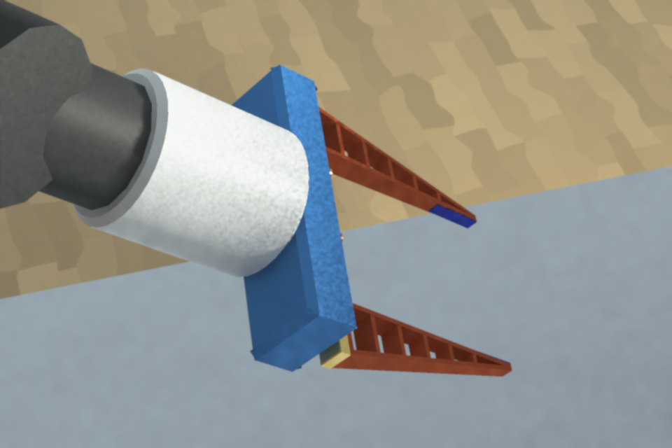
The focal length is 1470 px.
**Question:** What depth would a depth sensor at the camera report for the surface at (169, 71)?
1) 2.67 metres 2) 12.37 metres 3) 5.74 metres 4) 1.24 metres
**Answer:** 1) 2.67 metres

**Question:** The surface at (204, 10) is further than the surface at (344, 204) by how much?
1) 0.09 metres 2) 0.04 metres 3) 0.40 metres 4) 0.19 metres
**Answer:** 3) 0.40 metres

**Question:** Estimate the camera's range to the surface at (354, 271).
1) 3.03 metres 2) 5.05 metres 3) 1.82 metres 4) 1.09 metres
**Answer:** 4) 1.09 metres

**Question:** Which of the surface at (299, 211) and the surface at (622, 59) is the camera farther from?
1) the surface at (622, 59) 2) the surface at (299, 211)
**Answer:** 1) the surface at (622, 59)

